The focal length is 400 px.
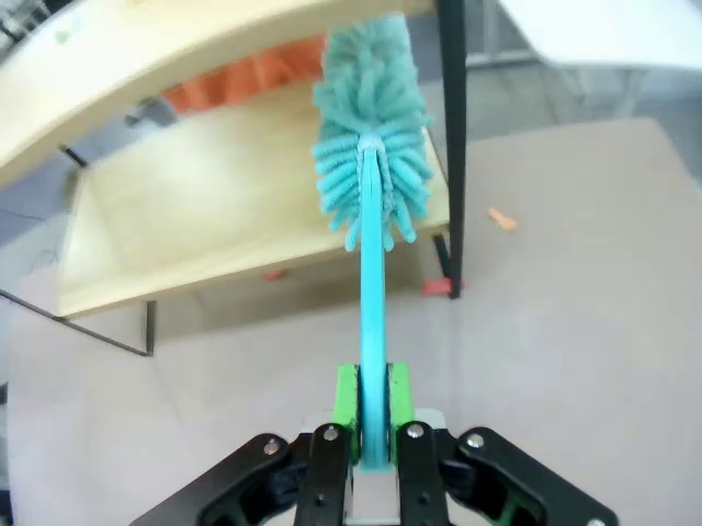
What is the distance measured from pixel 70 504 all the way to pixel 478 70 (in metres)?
2.15

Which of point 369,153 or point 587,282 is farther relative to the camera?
point 587,282

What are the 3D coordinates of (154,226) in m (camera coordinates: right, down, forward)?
(-0.184, -0.044, 0.342)

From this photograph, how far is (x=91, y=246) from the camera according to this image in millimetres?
356

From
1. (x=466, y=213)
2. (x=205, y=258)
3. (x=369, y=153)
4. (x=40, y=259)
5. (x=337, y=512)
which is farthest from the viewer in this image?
(x=40, y=259)

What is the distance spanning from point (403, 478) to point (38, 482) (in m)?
0.70

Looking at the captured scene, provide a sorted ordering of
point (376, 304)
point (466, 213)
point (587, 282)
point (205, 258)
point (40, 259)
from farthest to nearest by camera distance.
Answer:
1. point (40, 259)
2. point (466, 213)
3. point (587, 282)
4. point (205, 258)
5. point (376, 304)

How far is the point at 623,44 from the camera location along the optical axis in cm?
52.9

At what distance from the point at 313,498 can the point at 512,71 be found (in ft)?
6.75

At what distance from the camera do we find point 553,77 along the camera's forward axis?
1597 mm

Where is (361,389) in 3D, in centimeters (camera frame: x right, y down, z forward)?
(0.4, 4.1, 13.6)

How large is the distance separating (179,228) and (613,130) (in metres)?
0.57

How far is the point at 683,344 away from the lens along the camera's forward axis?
33.3 centimetres

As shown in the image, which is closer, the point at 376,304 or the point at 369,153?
the point at 376,304

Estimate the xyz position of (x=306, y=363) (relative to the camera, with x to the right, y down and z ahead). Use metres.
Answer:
(-0.048, 0.100, 0.430)

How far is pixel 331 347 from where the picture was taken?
0.43 m

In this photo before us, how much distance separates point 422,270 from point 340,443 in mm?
354

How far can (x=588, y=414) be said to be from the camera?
0.34 meters

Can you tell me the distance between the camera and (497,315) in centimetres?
40.3

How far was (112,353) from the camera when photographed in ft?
1.62

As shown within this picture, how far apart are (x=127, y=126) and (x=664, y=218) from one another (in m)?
2.56

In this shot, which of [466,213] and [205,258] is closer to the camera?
[205,258]

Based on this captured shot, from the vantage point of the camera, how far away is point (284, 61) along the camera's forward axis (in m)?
0.55
